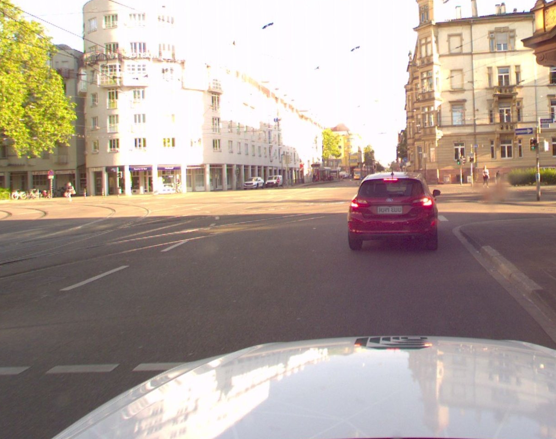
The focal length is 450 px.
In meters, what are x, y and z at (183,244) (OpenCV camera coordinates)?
(-1.91, 0.50, 10.67)

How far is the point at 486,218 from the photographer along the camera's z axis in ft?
41.9

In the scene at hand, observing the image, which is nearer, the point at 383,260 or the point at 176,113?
the point at 383,260

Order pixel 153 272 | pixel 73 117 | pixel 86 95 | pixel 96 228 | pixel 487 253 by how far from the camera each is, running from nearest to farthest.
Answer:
1. pixel 487 253
2. pixel 153 272
3. pixel 96 228
4. pixel 73 117
5. pixel 86 95

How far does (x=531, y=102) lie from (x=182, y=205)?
3650 centimetres

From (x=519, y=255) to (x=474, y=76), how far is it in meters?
43.8

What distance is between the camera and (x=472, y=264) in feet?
22.8

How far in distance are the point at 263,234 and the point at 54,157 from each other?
62.1 metres

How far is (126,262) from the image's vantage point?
887cm

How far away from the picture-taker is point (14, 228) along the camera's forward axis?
1841 centimetres

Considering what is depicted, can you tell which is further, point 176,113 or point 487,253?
point 176,113

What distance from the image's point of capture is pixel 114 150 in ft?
208

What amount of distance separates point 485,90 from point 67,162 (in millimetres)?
54127

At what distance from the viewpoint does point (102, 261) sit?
9132 millimetres

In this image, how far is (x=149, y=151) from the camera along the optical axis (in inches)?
2202

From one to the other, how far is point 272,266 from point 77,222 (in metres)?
13.8

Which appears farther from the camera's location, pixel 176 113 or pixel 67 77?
pixel 67 77

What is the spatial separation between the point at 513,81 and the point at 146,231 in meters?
42.4

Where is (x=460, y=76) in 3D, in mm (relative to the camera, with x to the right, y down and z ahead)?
(19868, -15372, 44467)

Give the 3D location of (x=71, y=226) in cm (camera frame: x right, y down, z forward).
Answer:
(-672, 11, 1752)

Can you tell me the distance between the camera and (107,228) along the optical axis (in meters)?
15.7

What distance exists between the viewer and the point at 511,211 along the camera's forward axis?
14.3 metres

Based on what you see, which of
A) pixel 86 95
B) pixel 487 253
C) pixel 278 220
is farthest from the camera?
pixel 86 95
